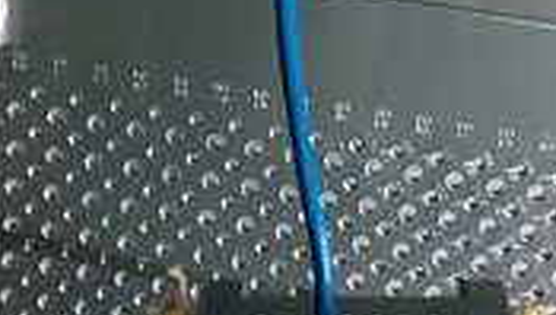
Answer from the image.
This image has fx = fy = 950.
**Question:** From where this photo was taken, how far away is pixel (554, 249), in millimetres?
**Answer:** 462

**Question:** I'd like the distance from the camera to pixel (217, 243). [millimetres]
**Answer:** 488

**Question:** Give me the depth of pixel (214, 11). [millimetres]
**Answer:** 461

